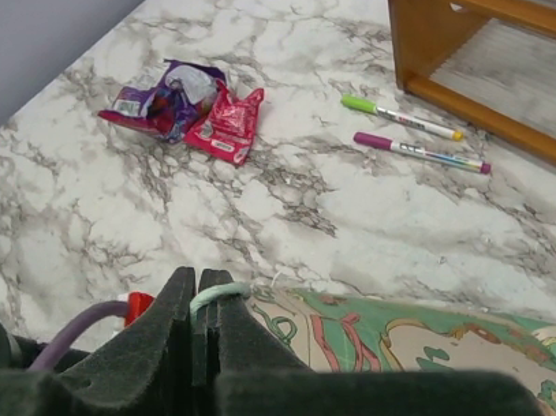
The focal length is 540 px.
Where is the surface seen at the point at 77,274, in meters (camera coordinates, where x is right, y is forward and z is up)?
(-0.233, 0.604, -0.078)

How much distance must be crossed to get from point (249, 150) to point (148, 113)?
12.9 cm

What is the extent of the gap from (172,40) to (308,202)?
0.38 meters

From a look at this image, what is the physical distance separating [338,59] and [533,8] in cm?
28.0

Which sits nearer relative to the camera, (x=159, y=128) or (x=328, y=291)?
(x=328, y=291)

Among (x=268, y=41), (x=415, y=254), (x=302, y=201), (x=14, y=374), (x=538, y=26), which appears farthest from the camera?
(x=268, y=41)

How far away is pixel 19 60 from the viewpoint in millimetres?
804

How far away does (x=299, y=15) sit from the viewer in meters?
0.75

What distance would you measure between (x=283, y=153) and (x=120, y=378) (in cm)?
55.9

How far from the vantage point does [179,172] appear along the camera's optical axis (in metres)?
0.65

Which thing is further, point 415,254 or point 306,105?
point 306,105

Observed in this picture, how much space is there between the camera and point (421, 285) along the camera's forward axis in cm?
50.0

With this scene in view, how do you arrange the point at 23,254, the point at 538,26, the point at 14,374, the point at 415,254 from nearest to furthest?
the point at 14,374, the point at 538,26, the point at 415,254, the point at 23,254

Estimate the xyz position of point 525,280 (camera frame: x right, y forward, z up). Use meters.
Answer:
(0.211, 0.482, -0.062)

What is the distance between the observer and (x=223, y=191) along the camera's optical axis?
0.62m

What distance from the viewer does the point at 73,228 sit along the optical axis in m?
0.65

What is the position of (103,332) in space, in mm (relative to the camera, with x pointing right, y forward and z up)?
(-185, 554, -132)

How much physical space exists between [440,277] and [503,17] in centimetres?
22.4

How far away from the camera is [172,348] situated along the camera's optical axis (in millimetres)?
87

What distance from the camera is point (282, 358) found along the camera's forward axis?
0.278ft

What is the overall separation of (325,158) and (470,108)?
0.15 metres

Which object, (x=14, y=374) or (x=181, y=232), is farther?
(x=181, y=232)

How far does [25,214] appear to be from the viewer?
67.9 centimetres
